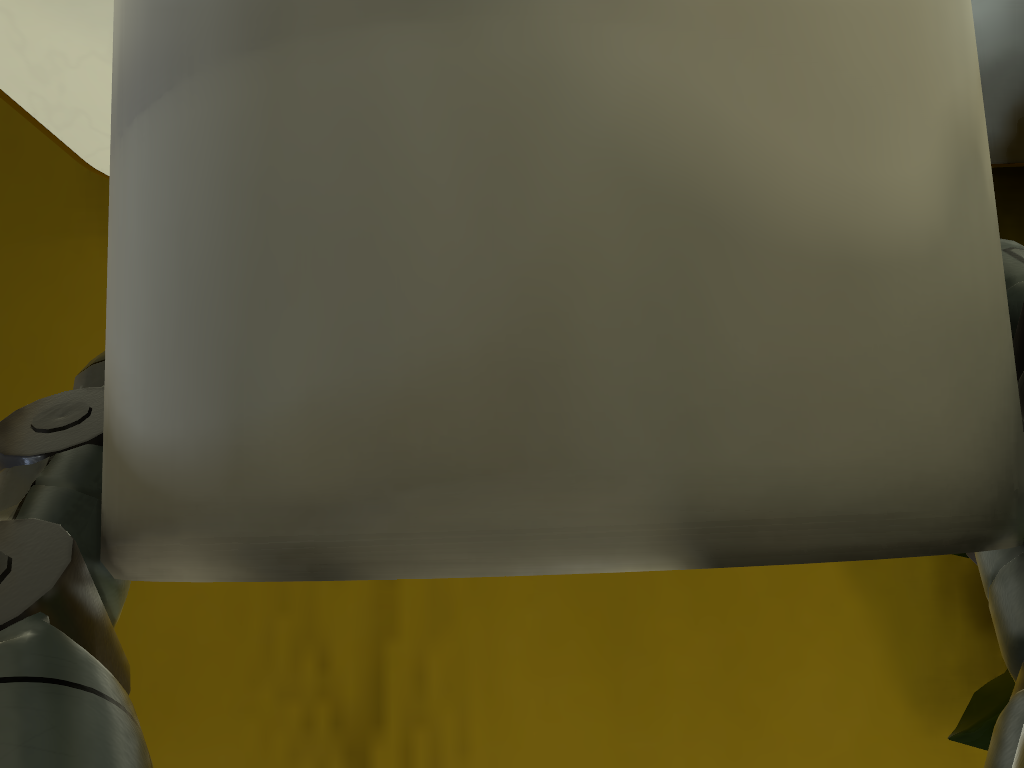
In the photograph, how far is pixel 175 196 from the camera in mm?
77

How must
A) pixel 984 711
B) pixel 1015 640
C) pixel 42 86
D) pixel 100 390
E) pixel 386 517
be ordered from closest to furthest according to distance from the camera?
1. pixel 386 517
2. pixel 1015 640
3. pixel 100 390
4. pixel 984 711
5. pixel 42 86

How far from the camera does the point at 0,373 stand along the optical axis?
37.7 centimetres

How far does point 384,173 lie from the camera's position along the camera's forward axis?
6.6cm

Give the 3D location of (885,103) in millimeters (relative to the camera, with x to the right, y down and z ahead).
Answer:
(34, -26, 73)

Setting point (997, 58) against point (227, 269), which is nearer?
point (227, 269)

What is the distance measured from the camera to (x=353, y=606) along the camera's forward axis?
1.162 feet

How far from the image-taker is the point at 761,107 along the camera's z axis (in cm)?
6.7

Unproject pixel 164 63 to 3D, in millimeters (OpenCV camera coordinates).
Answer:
(-36, -33, 81)

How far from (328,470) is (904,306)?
5.2 cm

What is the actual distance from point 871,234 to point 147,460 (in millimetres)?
70

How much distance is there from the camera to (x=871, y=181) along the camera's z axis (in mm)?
70

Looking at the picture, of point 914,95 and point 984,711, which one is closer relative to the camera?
point 914,95

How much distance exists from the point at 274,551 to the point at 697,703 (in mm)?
323

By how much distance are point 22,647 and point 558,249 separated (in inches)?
2.32

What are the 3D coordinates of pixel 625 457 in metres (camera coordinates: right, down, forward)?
(0.009, 0.006, 0.060)

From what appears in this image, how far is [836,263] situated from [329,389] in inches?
1.73

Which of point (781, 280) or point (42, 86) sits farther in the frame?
point (42, 86)

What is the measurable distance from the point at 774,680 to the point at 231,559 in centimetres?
33.3

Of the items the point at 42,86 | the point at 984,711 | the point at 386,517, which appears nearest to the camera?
the point at 386,517

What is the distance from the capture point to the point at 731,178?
0.213ft

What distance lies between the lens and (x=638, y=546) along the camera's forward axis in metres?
0.06

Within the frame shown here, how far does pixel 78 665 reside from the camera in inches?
2.81
